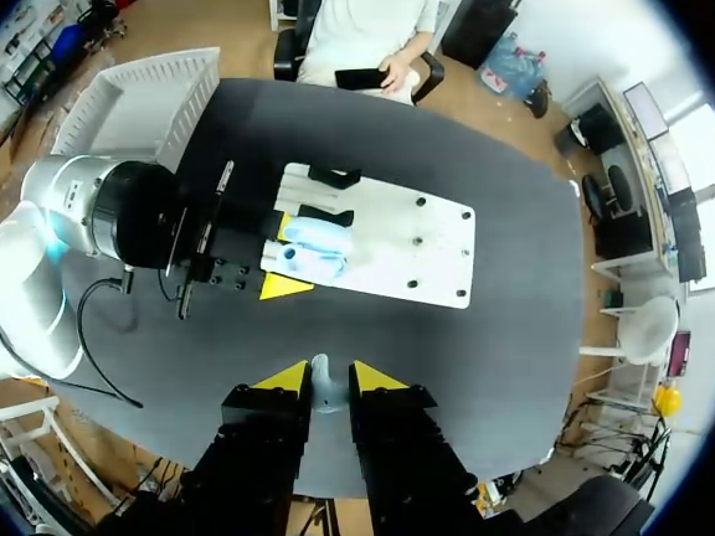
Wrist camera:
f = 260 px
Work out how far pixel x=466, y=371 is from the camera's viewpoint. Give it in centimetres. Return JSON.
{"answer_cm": 35.8}
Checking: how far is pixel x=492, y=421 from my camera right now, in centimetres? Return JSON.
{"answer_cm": 35.8}
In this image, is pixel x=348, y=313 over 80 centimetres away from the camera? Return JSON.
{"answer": false}
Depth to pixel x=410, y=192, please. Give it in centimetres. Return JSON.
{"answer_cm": 37.1}
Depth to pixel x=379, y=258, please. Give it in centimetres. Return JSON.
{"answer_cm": 34.8}
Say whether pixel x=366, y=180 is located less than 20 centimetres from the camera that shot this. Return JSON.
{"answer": false}
